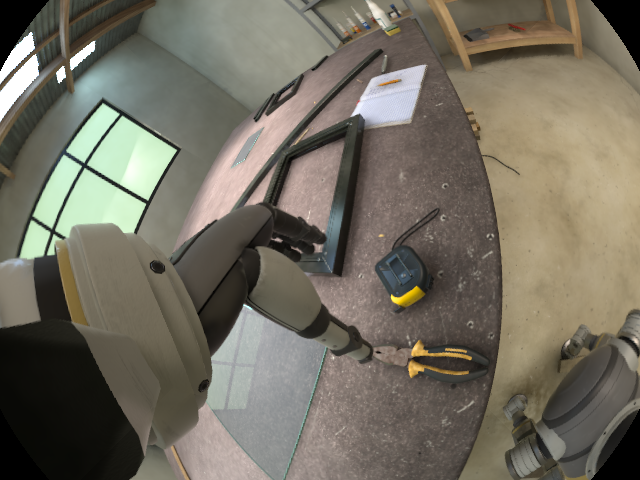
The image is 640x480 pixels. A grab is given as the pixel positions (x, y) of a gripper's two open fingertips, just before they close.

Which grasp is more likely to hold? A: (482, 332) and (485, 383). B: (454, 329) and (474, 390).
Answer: B

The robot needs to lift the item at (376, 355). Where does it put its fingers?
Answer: [[422, 384], [433, 334]]

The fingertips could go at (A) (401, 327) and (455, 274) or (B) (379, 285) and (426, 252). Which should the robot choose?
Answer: B

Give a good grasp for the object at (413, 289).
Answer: [[383, 295], [433, 260]]

